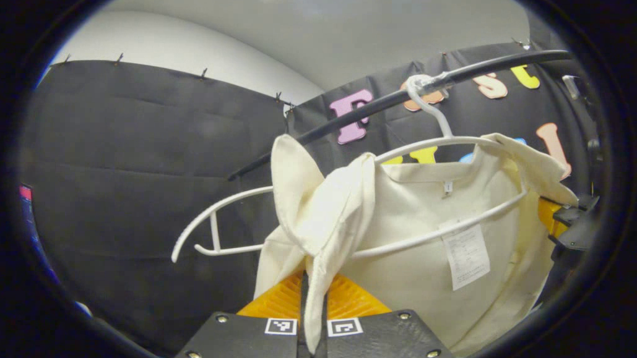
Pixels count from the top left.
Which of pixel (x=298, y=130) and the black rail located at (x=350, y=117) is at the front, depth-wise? the black rail located at (x=350, y=117)
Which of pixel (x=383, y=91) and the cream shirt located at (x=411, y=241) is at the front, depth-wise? the cream shirt located at (x=411, y=241)
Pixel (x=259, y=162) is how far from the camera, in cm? 40 centimetres
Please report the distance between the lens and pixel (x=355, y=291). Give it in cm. 10 centimetres
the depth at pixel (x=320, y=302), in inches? 4 inches
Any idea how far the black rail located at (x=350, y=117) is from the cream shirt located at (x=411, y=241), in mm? 193 millimetres
